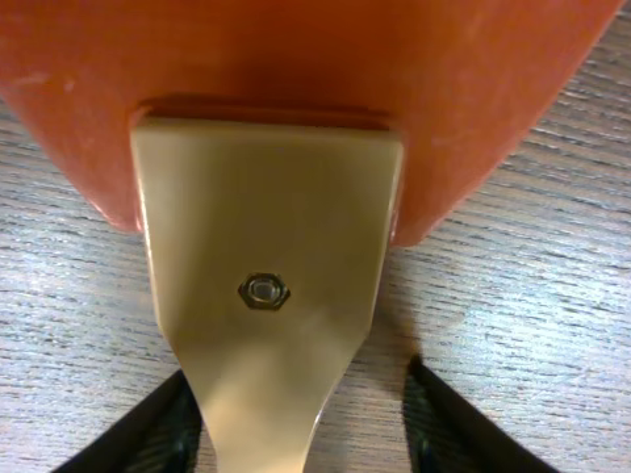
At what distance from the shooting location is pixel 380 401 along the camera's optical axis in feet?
0.320

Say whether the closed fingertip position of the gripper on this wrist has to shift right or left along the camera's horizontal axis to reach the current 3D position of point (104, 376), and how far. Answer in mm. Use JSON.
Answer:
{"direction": "left", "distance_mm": 44}

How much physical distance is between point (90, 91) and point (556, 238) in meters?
0.078

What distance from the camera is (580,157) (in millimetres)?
70

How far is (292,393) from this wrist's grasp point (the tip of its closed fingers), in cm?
1.9

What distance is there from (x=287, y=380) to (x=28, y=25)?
0.063 m

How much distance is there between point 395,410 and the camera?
99mm

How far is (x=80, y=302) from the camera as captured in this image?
0.271 ft

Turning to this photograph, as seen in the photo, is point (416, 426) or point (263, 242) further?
point (416, 426)

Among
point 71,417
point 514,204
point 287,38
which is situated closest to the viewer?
point 287,38

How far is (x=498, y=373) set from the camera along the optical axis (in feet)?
0.307

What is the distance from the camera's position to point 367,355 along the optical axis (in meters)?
0.090

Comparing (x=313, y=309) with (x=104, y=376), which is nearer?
(x=313, y=309)

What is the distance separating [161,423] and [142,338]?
0.076 feet

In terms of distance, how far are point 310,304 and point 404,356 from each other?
0.037 meters

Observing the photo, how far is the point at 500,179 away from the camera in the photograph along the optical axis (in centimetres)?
7.1

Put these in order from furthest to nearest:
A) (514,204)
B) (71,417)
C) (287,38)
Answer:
(71,417) → (514,204) → (287,38)

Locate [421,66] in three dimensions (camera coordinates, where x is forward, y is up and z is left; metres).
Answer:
(0.051, 0.020, -0.013)

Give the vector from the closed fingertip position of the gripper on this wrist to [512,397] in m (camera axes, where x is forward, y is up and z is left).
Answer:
(0.002, -0.003, -0.048)

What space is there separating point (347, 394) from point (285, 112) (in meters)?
0.068

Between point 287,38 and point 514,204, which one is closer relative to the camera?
point 287,38

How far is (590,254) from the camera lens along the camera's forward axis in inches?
3.09

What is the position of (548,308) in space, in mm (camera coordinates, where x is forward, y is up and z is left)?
(85, -14, -46)

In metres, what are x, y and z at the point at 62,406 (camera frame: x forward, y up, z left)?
(0.097, -0.040, 0.059)

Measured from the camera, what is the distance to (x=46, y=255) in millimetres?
77

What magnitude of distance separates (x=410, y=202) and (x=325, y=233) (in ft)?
0.046
